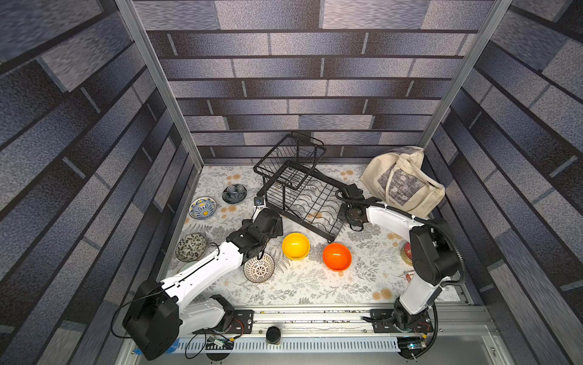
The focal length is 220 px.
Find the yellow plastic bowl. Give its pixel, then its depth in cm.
(295, 246), 90.4 cm
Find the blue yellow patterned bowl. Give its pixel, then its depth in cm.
(203, 207), 104.1 cm
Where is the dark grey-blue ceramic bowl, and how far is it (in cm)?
(233, 193), 107.8 cm
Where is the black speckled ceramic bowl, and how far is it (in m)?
(194, 245), 0.920 m
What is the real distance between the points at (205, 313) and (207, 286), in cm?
13.1
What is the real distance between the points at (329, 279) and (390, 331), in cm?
25.4
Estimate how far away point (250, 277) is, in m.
0.827
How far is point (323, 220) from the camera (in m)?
1.012
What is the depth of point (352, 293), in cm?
81.7
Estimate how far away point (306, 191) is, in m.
1.123
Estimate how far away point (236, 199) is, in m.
1.070
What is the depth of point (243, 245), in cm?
57.3
